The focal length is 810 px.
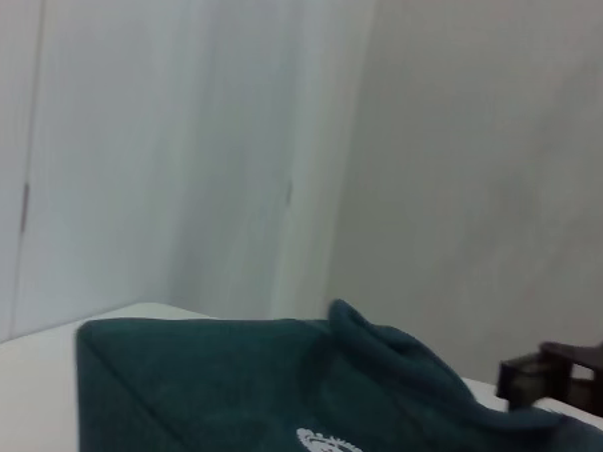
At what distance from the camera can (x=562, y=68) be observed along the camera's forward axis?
1548mm

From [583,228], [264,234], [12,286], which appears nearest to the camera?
[12,286]

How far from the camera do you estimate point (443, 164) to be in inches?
62.86

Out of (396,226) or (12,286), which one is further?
(396,226)

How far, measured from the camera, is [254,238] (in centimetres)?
122.9

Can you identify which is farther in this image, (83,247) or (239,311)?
(239,311)

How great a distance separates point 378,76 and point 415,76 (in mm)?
71

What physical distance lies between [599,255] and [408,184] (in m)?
0.37

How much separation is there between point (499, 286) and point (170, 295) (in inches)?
31.26

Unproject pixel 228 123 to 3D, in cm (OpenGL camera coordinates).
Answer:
(-9.5, 13.5, -106.4)

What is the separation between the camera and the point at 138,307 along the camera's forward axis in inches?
36.40

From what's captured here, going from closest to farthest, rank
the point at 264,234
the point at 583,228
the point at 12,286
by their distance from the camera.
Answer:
the point at 12,286 < the point at 264,234 < the point at 583,228

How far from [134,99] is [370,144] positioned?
2.768ft

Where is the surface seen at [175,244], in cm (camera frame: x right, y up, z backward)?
(-15.5, -2.3, -99.2)

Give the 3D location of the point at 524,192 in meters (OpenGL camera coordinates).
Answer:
(0.418, 0.062, -1.573)

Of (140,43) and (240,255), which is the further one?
(240,255)

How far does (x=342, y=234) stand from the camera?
163.7cm

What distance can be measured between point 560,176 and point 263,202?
630mm

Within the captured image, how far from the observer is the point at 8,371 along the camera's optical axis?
65.1cm

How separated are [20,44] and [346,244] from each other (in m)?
1.05

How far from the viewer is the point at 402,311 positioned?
1.62 m

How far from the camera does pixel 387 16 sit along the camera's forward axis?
5.236ft

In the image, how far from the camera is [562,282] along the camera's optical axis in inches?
61.65
